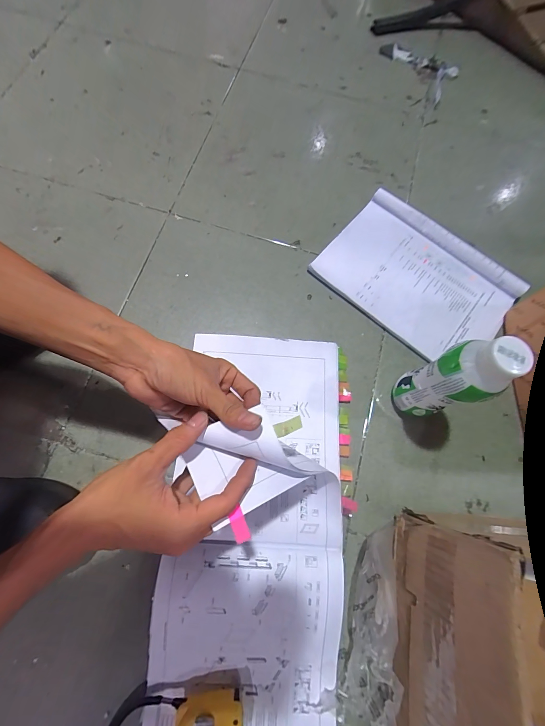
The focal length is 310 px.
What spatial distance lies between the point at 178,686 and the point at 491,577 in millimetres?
351

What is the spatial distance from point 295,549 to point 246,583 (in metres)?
0.065

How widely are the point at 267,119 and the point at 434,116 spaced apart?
0.345 meters

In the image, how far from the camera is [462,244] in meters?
0.517

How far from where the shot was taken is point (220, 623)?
34.5 centimetres

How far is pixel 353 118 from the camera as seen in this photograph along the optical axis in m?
0.652

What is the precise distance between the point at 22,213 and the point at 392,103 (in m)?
0.732

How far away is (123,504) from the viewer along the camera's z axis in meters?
0.235

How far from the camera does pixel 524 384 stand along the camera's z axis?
1.465 ft

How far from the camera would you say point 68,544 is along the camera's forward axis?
0.228 meters

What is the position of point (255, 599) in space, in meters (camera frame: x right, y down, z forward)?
(-0.019, 0.264, 0.350)

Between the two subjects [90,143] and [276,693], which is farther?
[90,143]

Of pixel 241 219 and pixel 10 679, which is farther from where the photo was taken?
pixel 241 219

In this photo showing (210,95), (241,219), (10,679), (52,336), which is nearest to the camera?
(52,336)

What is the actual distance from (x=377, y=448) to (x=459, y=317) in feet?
0.835

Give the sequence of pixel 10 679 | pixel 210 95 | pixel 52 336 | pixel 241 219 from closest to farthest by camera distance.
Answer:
pixel 52 336 → pixel 10 679 → pixel 241 219 → pixel 210 95

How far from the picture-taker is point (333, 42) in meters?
0.685

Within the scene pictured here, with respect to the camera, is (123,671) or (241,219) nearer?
(123,671)

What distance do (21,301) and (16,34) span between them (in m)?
0.770

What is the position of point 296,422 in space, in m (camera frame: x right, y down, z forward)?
(0.021, 0.053, 0.281)

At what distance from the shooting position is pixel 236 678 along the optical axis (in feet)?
1.152

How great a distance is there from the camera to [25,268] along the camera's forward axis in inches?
10.09

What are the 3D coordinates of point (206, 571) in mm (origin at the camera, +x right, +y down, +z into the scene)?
(-74, 236, 356)
